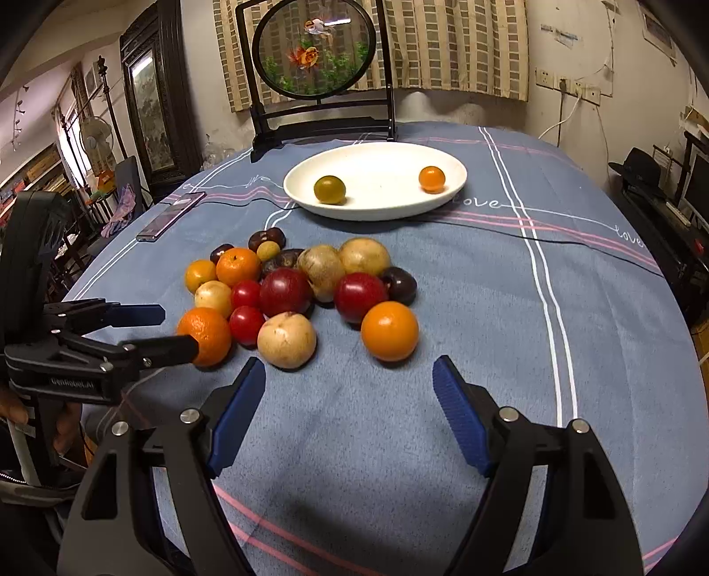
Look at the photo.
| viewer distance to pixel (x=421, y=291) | 21.8 cm |
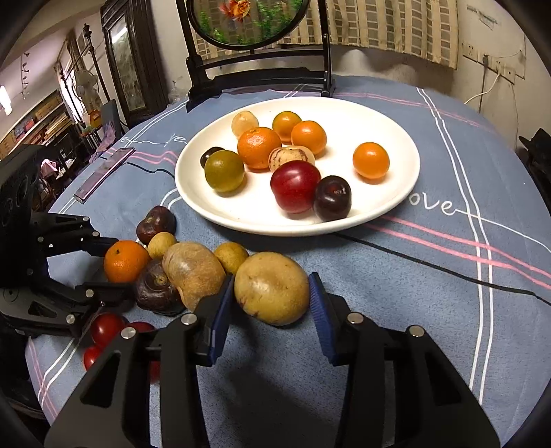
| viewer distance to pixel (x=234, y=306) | 13.0 cm |
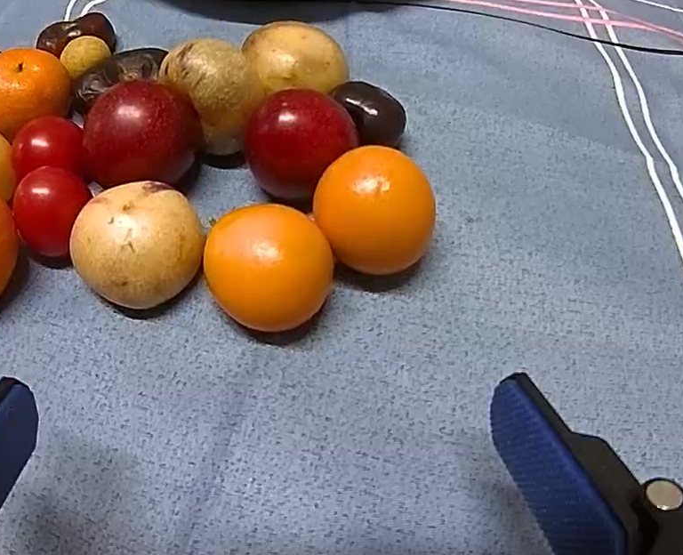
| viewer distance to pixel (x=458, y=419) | 14.5 cm |
